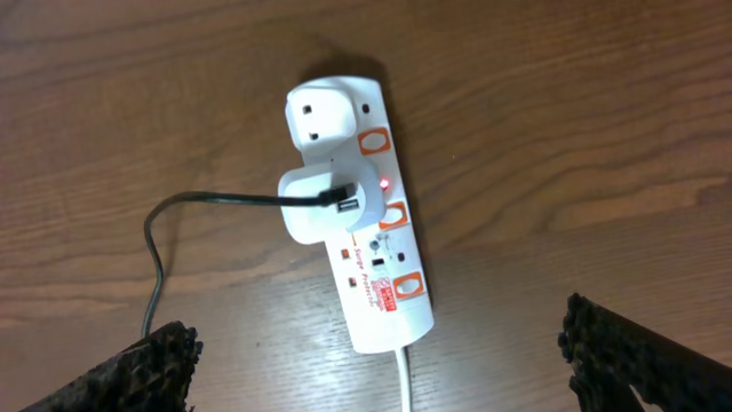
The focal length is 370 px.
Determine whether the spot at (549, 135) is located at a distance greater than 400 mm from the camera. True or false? False
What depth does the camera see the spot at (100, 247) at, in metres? 0.326 m
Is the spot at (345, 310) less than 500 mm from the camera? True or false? True
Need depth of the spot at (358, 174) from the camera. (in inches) 9.2 in
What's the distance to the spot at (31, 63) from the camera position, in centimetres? 30.6 cm
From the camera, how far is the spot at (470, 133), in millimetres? 280 mm
